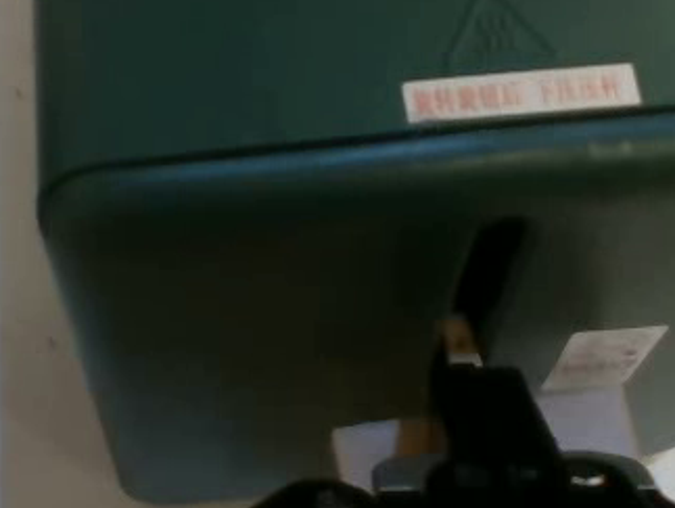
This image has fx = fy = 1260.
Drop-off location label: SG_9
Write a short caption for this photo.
A gripper reaches in front of a dark green casing with a label bearing red Chinese characters.
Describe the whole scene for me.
A large dark green casing with rounded corners fills most of the view, set against a pale surface. A white label with red Chinese characters is stuck on it near a raised triangular symbol, and another pale label sits lower on the right. Black gripper parts reach in from the bottom edge.
How much further away from here is the spot at x=84, y=404 than the spot at x=337, y=348?
11 centimeters.
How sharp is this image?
Soft and somewhat blurry
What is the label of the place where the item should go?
The item should go to SG_9.
